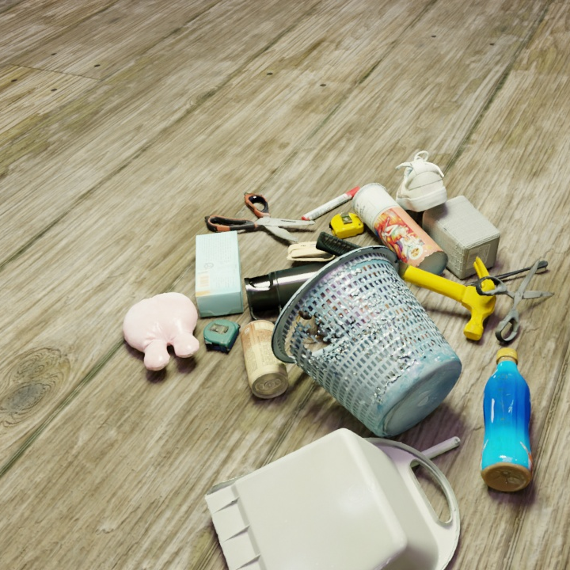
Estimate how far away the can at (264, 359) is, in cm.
109.1
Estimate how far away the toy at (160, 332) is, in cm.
115.2
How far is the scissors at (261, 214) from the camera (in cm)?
139.1
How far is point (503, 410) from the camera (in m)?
0.951
